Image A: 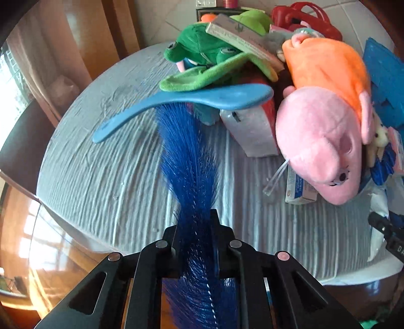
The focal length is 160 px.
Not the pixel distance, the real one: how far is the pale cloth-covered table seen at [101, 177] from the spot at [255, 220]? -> The distance is about 24.3 cm.
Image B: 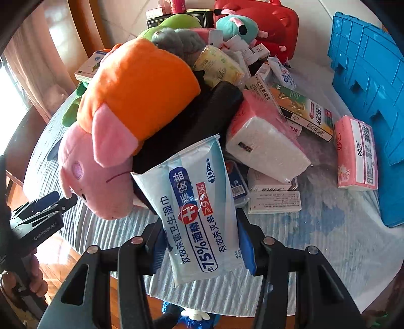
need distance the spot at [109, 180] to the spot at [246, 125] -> Straight line: 13.1 cm.
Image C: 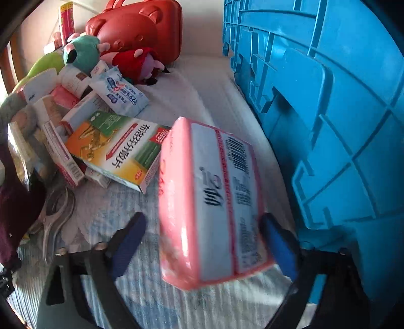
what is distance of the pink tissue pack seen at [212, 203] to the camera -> The pink tissue pack seen at [212, 203] sits about 9.2 cm away.
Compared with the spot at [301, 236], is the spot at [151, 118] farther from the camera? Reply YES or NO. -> YES
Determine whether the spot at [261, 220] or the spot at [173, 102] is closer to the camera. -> The spot at [261, 220], it seems.
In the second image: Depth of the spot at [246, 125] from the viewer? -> I'd say 12.4 cm.
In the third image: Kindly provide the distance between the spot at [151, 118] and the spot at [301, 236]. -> The distance is about 25.6 cm.
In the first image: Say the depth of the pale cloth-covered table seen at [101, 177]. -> I'd say 21.9 cm.
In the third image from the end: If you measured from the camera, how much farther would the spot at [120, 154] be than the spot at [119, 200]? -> 4.4 cm, approximately.
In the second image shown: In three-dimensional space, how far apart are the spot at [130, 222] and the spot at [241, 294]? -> Best guess: 17.0 cm.
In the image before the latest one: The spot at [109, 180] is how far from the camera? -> Close to 12.5 cm.
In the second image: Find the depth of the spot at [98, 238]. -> Somewhere near 17.4 cm.
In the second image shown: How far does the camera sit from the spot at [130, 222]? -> Its depth is about 18.8 cm.
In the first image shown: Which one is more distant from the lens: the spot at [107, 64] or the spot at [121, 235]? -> The spot at [107, 64] is further away.
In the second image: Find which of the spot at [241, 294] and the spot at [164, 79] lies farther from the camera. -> Looks like the spot at [241, 294].
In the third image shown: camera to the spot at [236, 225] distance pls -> Around 9.3 cm.
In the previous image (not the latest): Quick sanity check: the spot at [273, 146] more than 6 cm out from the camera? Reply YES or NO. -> YES
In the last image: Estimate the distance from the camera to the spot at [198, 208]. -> The camera is 8.7 cm from the spot at [198, 208].
